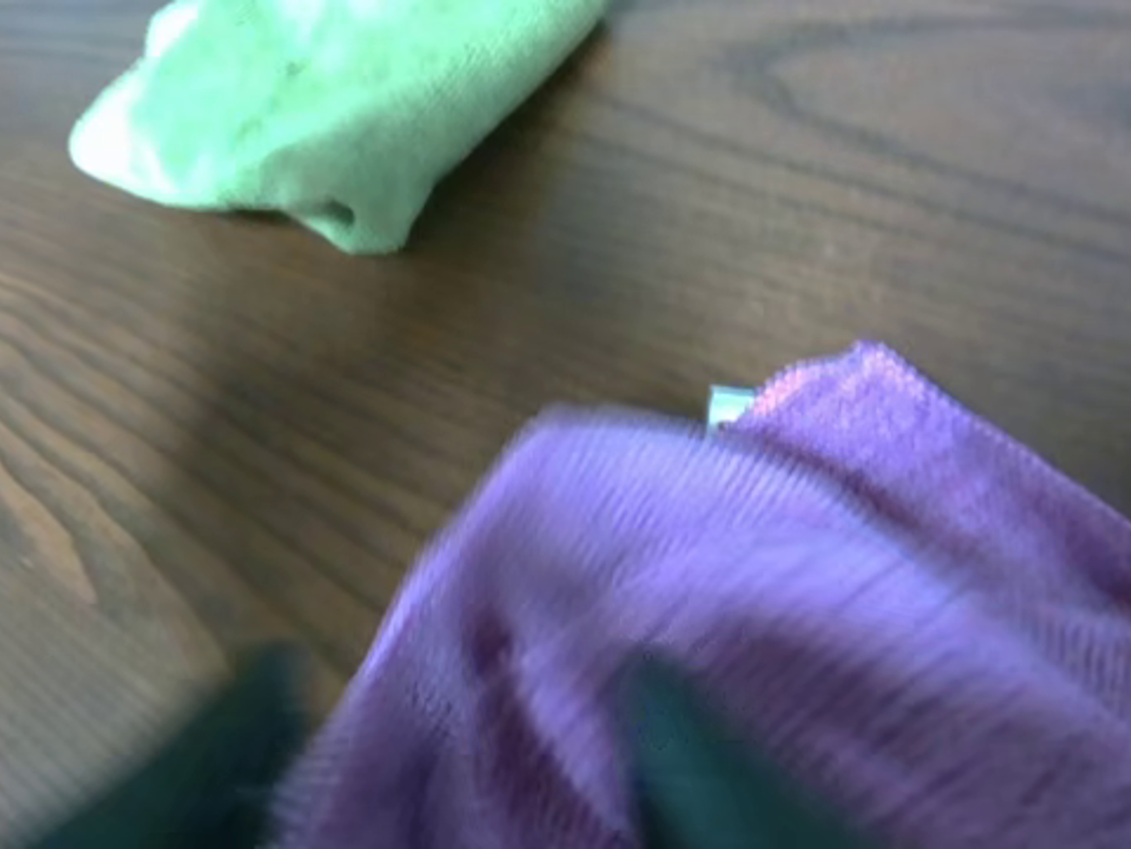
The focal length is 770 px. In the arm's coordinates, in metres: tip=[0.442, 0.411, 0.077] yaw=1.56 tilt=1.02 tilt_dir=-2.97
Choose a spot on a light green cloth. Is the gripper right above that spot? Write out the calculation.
Light green cloth: pixel (302, 107)
Going straight down, the gripper lands at: (535, 762)
Offset right in the picture ~ -0.064 m
Offset up in the picture ~ 0.198 m
Picture right, in the arm's axes = (cos(yaw), sin(yaw)) = (cos(1.56), sin(1.56)) = (0.011, 1.000)
Picture up, in the arm's axes = (-sin(yaw), cos(yaw)) = (-1.000, 0.011)
Move = offset right * picture right + offset up * picture up = -0.064 * (0.011, 1.000) + 0.198 * (-1.000, 0.011) = (-0.199, -0.062) m
Goal = tip + move = (0.442, 0.411) + (-0.199, -0.062) = (0.243, 0.349) m
Length of the move = sqrt((-0.199)**2 + (-0.062)**2) = 0.208 m
Lined up (within 0.02 m)? 0.208 >= 0.02, so no
